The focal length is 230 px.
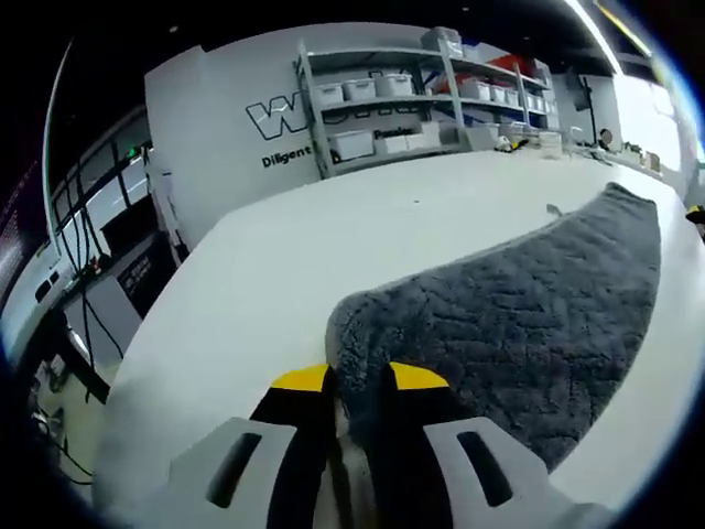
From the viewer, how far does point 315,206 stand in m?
0.507

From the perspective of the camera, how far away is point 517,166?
0.570 metres

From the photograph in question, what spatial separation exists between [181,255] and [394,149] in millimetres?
2464

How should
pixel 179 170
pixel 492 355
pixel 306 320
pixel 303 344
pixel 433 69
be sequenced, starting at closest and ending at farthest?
pixel 492 355 → pixel 303 344 → pixel 306 320 → pixel 179 170 → pixel 433 69

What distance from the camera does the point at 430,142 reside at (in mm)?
2259

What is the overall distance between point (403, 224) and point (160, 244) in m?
2.347

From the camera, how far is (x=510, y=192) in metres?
0.358

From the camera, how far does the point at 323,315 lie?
181 millimetres

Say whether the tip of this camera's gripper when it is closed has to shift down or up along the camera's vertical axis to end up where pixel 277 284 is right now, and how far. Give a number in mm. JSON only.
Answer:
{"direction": "up", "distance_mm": 29}

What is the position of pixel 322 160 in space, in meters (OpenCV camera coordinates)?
(-0.366, -1.091, 2.273)

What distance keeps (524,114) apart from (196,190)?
4398 millimetres

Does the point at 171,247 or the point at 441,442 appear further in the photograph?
the point at 171,247

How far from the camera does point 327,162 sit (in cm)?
187.7

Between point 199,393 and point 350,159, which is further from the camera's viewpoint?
point 350,159

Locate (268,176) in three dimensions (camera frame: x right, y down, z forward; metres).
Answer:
(-0.950, -0.934, 2.257)

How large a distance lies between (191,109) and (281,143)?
3.750ft

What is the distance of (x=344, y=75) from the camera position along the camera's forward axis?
2026 millimetres

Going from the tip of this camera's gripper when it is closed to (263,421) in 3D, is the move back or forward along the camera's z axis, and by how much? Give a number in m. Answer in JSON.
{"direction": "back", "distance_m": 0.060}

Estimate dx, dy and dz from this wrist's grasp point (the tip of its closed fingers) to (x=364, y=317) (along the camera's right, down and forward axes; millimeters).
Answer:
(7, -18, 16)

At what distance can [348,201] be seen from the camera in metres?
0.482

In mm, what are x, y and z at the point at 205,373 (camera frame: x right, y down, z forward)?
(-119, 85, 141)

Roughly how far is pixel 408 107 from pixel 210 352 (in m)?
3.139

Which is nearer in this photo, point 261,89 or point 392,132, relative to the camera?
point 261,89

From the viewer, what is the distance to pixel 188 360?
15.3 cm

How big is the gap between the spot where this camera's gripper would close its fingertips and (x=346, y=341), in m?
0.008

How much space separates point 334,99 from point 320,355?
2278 millimetres

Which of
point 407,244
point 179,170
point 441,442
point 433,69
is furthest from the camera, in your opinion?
point 433,69
